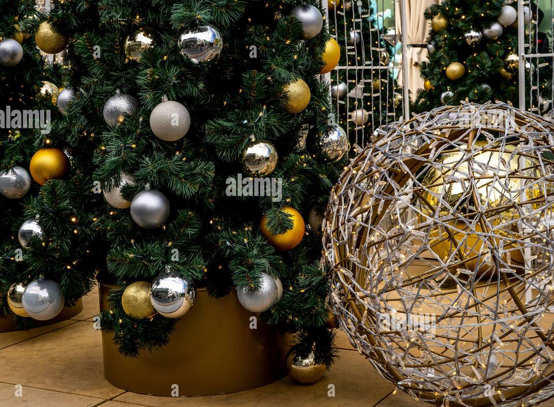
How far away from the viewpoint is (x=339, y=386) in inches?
128

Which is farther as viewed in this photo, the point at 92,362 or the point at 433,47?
the point at 433,47

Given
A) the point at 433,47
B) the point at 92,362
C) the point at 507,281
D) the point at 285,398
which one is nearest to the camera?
the point at 507,281

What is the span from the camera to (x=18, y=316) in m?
3.69

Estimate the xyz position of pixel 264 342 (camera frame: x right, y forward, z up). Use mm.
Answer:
(-57, 3250, -639)

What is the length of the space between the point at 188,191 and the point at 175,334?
0.67 meters

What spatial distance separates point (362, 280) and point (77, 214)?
135 centimetres

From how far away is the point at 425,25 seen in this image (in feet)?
29.2

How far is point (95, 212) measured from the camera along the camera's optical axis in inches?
129

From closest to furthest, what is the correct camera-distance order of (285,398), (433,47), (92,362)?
1. (285,398)
2. (92,362)
3. (433,47)

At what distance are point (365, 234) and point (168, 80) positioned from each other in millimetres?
1022

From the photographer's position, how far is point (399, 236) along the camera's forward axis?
2.75 metres

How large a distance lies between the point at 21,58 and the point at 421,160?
2.67 metres

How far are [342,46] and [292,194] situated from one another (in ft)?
14.0

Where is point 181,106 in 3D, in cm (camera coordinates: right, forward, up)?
(-39, 287, 39)

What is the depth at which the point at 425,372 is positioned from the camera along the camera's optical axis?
2723 mm

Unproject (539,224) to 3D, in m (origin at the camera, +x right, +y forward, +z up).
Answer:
(0.95, 2.59, -0.08)

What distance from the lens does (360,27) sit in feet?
21.5

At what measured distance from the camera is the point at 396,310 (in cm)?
255

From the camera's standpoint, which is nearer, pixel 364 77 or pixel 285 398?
pixel 285 398

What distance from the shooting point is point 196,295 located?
3025 millimetres

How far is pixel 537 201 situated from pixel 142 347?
170cm

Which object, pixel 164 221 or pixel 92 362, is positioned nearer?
pixel 164 221
